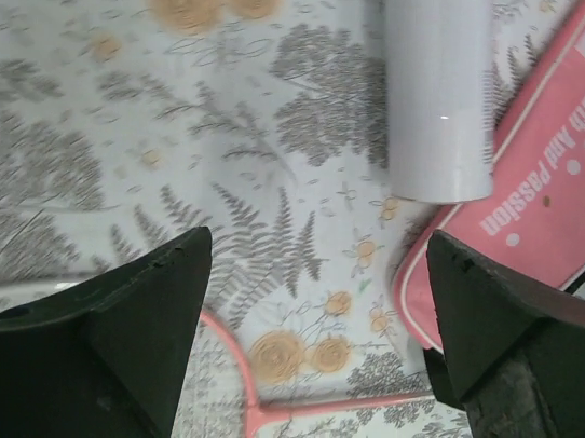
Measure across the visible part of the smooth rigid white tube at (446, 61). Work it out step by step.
Real size ≈ 6.1 cm
Edges: (386, 62), (491, 61)
Size in pixels = sqrt((491 - 386)^2 + (62 - 61)^2) = 105 px
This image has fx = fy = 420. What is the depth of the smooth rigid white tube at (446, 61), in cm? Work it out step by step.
Depth = focal length * real size / size in pixels = 420 * 6.1 / 105 = 24.4 cm
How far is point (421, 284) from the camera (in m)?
0.293
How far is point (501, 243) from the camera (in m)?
0.305
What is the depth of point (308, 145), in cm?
27.8
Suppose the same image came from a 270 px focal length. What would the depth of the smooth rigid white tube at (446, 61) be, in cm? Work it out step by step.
Depth = focal length * real size / size in pixels = 270 * 6.1 / 105 = 15.7 cm
